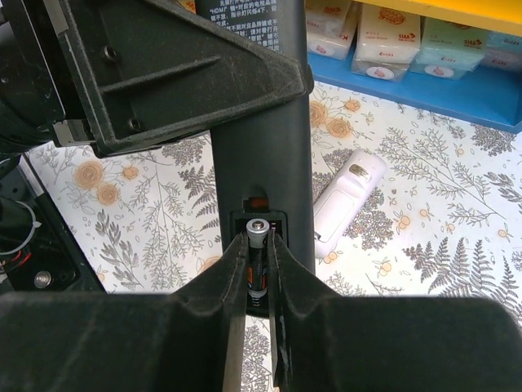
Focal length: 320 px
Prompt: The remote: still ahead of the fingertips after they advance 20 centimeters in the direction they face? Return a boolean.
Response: false

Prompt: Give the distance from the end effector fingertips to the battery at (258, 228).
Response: 1.1 centimeters

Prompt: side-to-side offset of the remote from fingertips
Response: 9.8 centimeters to the right

